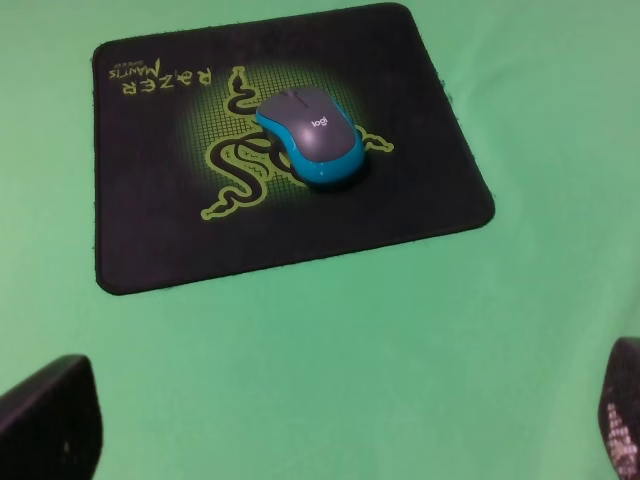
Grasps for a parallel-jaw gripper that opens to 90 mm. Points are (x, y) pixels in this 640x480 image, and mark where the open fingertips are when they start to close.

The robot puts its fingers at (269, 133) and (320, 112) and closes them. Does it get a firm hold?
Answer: No

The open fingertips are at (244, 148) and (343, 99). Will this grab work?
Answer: Yes

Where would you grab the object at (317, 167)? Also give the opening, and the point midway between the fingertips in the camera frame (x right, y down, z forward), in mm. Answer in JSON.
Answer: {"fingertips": [[269, 173], [353, 114]], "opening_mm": 85, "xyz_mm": [-10, -74, 447]}

